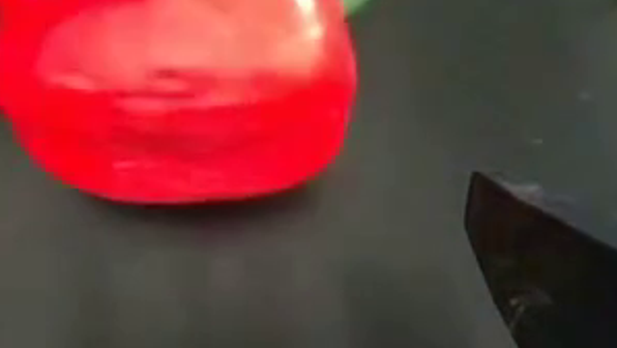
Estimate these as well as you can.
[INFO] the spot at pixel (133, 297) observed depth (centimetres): 19.3
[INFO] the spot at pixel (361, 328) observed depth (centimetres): 19.5
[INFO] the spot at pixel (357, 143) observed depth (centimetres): 20.6
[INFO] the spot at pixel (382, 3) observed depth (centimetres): 21.7
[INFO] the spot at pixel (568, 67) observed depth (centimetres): 21.6
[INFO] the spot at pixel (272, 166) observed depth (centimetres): 15.2
